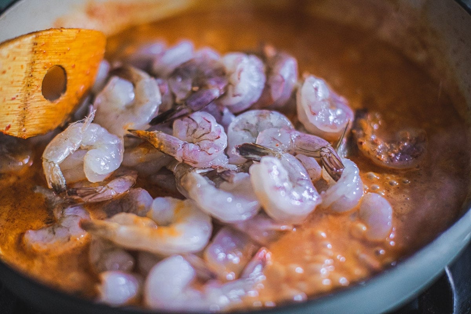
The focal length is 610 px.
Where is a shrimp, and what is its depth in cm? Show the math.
Location: (157, 228)
Opposite edges: (84, 229), (212, 226)
Size in the image = √((212 − 84)² + (229 − 226)²) = 128 px
Actual size ≈ 6.5 cm
Depth = focal length × actual size / size in the image = 610 × 6.5 / 128 = 31.0 cm
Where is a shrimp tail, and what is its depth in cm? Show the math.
Location: (187, 106)
Opposite edges: (150, 125), (219, 91)
Size in the image = √((219 − 150)² + (125 − 91)²) = 77 px
Actual size ≈ 4.7 cm
Depth = focal length × actual size / size in the image = 610 × 4.7 / 77 = 37.2 cm
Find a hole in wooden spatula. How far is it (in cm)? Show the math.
Location: (54, 83)
Opposite edges: (49, 100), (59, 65)
Size in the image = √((59 − 49)² + (100 − 65)²) = 36 px
Actual size ≈ 2.3 cm
Depth = focal length × actual size / size in the image = 610 × 2.3 / 36 = 39.0 cm
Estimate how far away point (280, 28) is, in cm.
48.2
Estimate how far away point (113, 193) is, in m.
0.345
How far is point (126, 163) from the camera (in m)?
0.365
